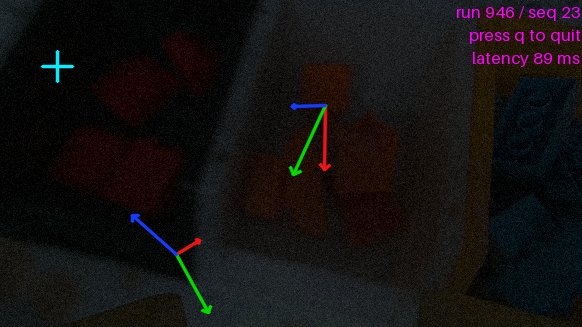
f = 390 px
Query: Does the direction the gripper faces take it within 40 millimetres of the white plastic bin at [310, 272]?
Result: Nope
